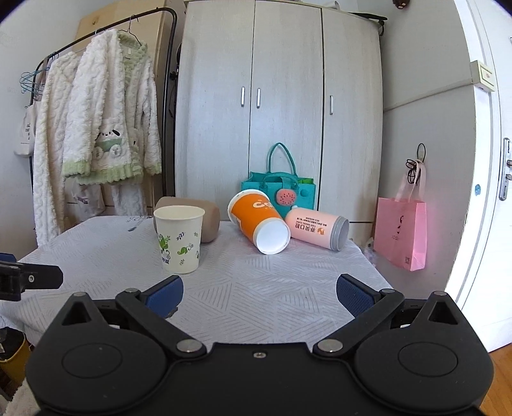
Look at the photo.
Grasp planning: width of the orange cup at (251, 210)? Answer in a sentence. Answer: To fit around the orange cup at (251, 210), the fingers should spread 6.7 cm.
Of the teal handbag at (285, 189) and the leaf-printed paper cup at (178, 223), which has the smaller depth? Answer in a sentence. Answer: Depth-wise, of the teal handbag at (285, 189) and the leaf-printed paper cup at (178, 223), the nearer is the leaf-printed paper cup.
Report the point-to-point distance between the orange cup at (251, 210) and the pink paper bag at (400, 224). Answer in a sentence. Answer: The segment joining the orange cup at (251, 210) and the pink paper bag at (400, 224) has a length of 76.6 cm.
